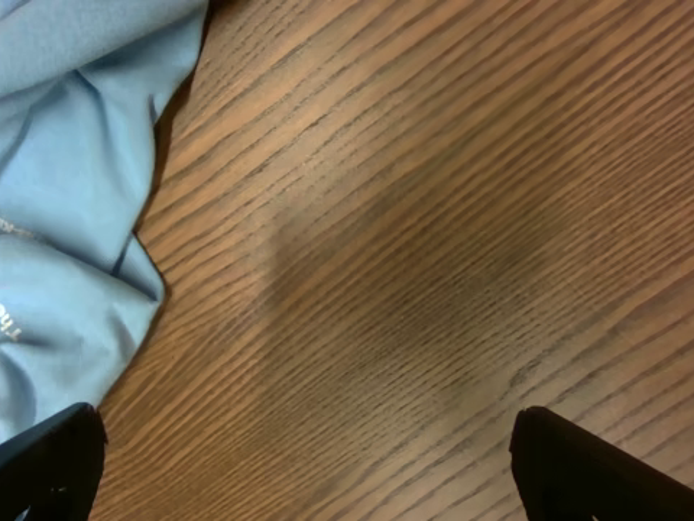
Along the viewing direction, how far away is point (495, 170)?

Somewhere near 0.190 m.

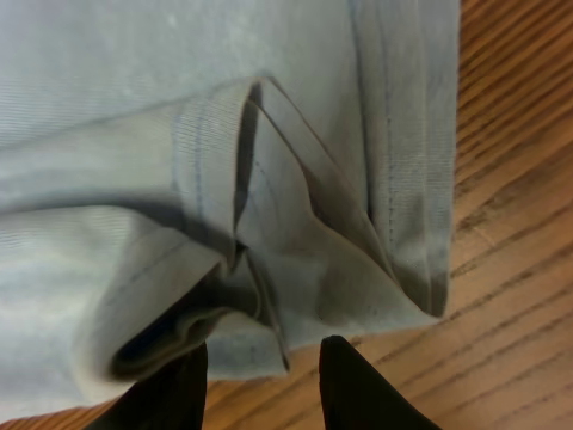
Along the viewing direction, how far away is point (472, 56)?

Somewhere near 0.092 m.

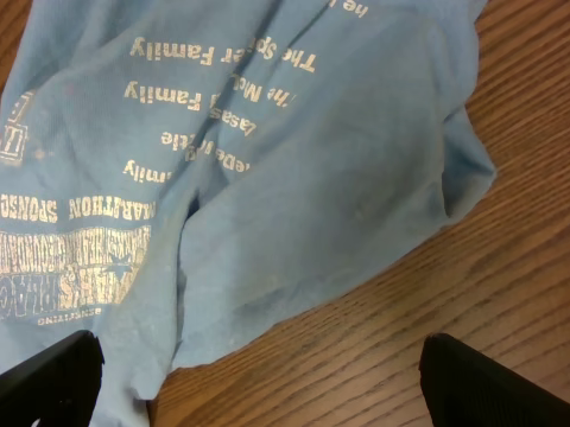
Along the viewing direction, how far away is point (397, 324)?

Somewhere near 0.223 m.

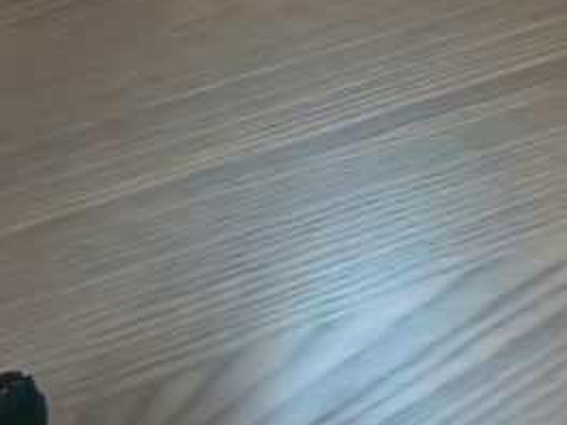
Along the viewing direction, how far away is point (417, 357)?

Somewhere near 0.333 m.

